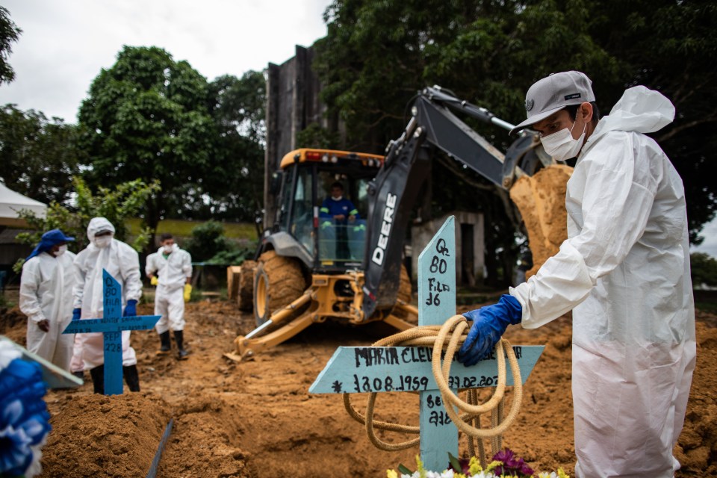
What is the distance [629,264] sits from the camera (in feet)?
5.78

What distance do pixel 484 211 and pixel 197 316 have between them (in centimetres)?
893

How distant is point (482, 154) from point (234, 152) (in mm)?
15378

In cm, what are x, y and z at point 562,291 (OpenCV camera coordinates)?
(67, 17, 163)

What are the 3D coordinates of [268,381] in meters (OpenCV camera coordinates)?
(-0.99, 1.57, 5.52)

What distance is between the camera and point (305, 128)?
1442 centimetres

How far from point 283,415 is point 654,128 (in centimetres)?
325

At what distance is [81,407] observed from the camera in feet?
9.52

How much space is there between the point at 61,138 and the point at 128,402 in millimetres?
10870

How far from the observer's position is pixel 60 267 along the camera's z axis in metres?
4.88

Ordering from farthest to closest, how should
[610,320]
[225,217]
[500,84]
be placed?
[225,217] → [500,84] → [610,320]

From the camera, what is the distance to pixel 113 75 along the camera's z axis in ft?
53.5

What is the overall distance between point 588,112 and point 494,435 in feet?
4.05

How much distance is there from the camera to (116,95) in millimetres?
15531

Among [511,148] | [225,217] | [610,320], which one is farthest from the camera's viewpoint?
[225,217]

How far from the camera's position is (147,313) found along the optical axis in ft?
31.3

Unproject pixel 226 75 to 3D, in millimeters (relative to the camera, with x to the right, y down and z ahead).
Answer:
(-5121, -6340, 19422)

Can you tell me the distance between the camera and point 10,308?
9125 millimetres

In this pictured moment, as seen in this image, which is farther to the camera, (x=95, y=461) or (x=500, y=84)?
(x=500, y=84)

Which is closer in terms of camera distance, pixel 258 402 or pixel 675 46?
pixel 258 402

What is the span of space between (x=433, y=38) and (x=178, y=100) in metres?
10.1

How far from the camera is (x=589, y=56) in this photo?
781cm

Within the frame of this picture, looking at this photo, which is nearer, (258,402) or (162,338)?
(258,402)
